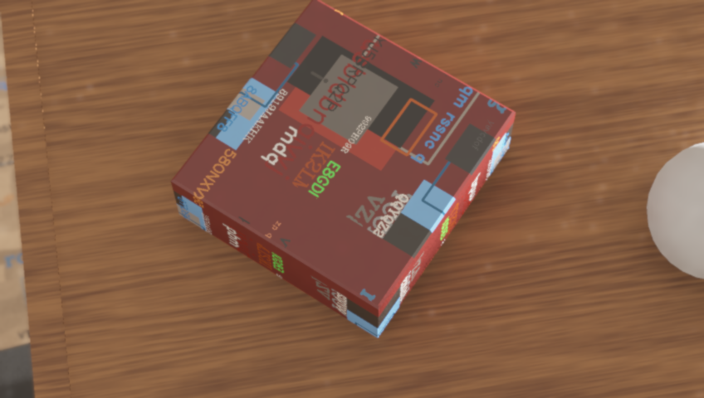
- camera to the box at (x=344, y=165) distance pls
- The depth at the box at (x=344, y=165) is 18.8 in.
- Where along the depth axis is pixel (x=388, y=176), counting from the camera?
- The distance between the lens and pixel (x=388, y=176) is 18.7 in.
- What's the distance to pixel (x=0, y=48) from the camera position?
- The distance between the lens and pixel (x=0, y=48) is 82.0 in.
- So how far is pixel (x=378, y=328) from the box at (x=344, y=165)?
- In the real scene, pixel (x=378, y=328) and the box at (x=344, y=165) are separated by 2.0 in, point to point.
